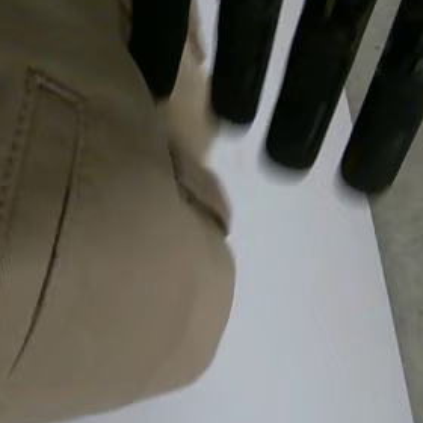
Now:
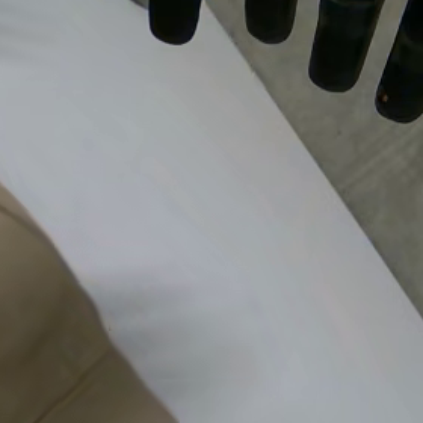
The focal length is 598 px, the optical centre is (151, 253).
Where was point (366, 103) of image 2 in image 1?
hidden
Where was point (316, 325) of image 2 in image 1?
[289, 212]
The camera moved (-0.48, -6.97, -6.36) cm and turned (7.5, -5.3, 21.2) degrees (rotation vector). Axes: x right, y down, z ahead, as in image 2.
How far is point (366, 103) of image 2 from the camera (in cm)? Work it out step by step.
In image 1: hidden, so can't triangulate
Depth by eye ~ 62.3 cm
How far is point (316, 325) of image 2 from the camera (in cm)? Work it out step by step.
In image 1: (289, 212)
Lens distortion: small
With the camera's turn undone = (289, 212) rotated by (-7.5, 5.3, -21.2) degrees = (336, 230)
Parallax in y = 230 - 325 = -95 px
Pixels from centre = 230 - 253 = -23 px
Depth = (focal length * move down - pixels from centre * move ahead) / parallax = (598 * (-6.97) - (-23) * (-6.36)) / (-95) = (-4168.06 - 146.28) / (-95) = -4314.34 / (-95) = 45.4 cm
